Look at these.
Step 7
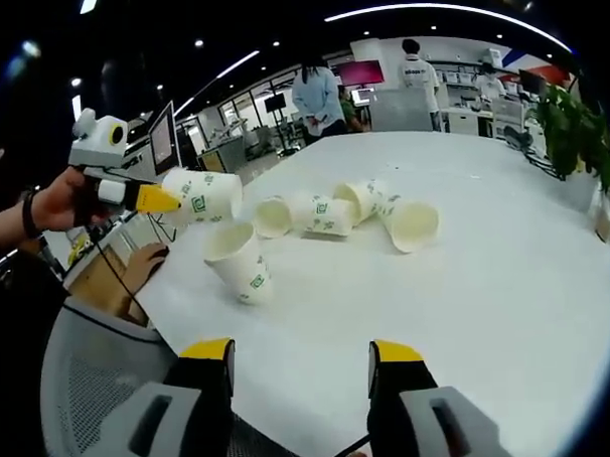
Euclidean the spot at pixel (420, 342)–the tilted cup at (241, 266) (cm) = 20.4
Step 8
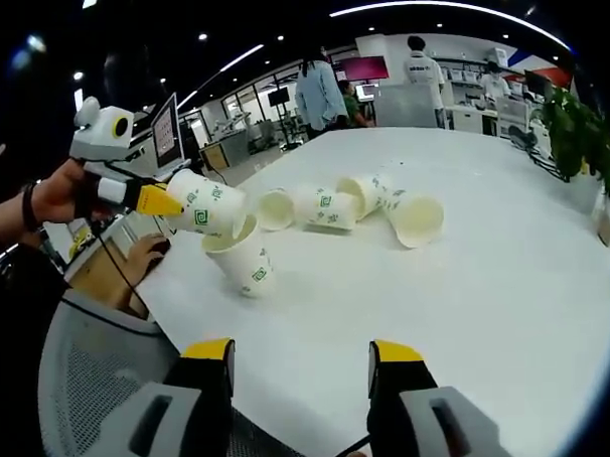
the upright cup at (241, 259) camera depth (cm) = 21.8
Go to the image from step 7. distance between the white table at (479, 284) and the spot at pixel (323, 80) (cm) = 184.1
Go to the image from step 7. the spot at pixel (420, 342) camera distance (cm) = 16.1
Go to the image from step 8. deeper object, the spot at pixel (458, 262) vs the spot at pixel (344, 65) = spot at pixel (344, 65)
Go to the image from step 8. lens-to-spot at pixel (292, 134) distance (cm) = 453.7
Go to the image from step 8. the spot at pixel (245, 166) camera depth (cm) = 419.6
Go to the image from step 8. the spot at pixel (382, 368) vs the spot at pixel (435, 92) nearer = spot at pixel (382, 368)
